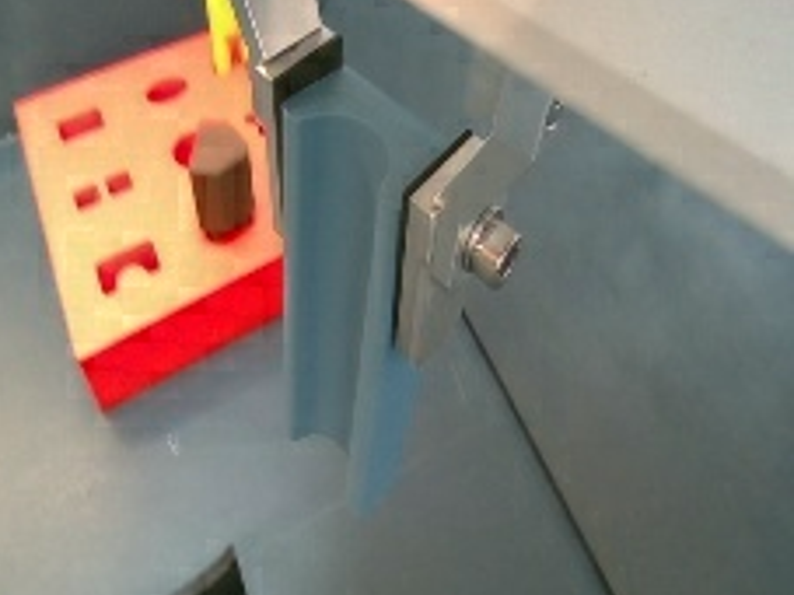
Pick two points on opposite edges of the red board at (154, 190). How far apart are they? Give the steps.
Actual span ≈ 23.3 cm
Edge pixels: (122, 61), (196, 357)
Apparent span = √((196 - 122)² + (357 - 61)²) = 305 px
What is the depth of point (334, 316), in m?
0.162
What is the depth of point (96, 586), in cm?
33.4
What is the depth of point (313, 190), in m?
0.138
